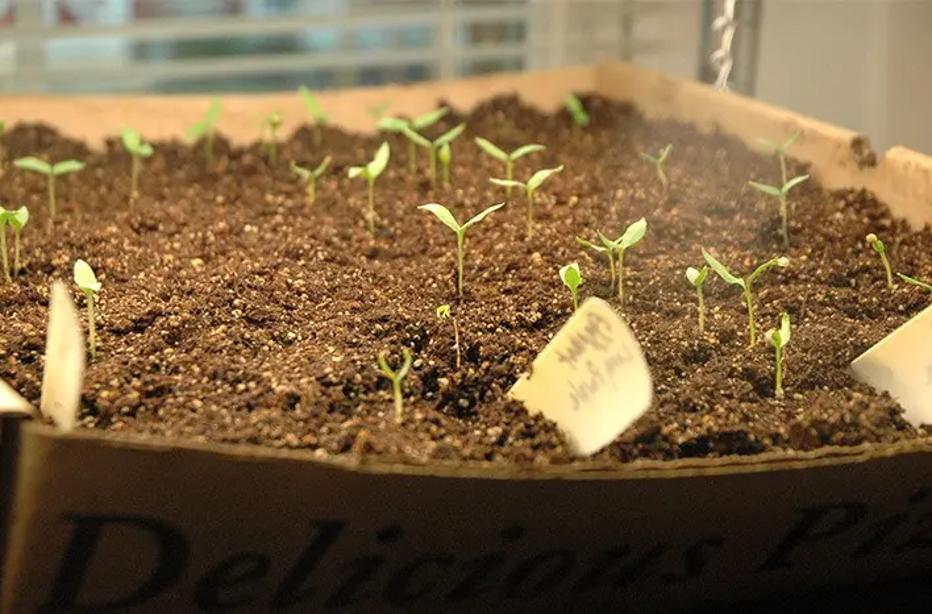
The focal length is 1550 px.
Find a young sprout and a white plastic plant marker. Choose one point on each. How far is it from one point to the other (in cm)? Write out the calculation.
Young sprout: at (91, 295), depth ~ 55.5 cm
White plastic plant marker: at (589, 378), depth ~ 49.5 cm
Difference across the image ~ 17.5 cm
Depth difference = 55.5 - 49.5 = 6.0 cm
Total distance = sqrt(difference across the image**2 + depth difference**2) = sqrt(17.5**2 + 6.0**2) = 18.5 cm
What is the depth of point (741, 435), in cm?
50.6
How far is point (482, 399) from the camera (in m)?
0.54
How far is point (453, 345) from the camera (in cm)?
56.3
